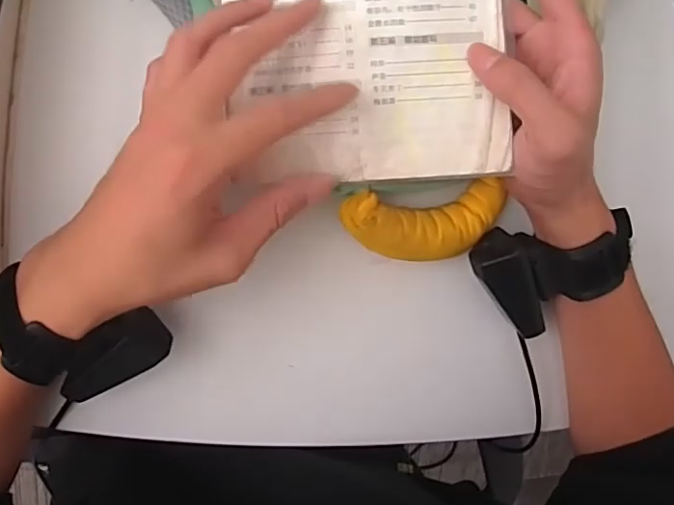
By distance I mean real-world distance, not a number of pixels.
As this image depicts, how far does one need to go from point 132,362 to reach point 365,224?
0.467 feet

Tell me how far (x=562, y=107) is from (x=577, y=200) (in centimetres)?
5.2

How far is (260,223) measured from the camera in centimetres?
26.1

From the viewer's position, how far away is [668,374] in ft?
1.13

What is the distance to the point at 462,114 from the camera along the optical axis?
28.5 centimetres

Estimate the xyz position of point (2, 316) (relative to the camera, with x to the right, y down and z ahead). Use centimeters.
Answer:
(-15.4, 3.5, 24.5)

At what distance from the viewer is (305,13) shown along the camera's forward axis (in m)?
0.25

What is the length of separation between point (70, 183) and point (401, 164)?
0.19 meters

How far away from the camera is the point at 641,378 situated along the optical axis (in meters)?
0.33

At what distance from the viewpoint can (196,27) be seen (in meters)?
0.24

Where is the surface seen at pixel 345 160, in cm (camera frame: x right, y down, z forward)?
(0.4, -4.5, 29.2)

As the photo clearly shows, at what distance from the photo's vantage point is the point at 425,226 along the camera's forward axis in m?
0.33

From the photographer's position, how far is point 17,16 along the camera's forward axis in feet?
0.96

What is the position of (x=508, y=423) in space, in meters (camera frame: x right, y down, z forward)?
(0.117, 0.118, 0.381)

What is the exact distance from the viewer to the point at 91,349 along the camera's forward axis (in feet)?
0.91
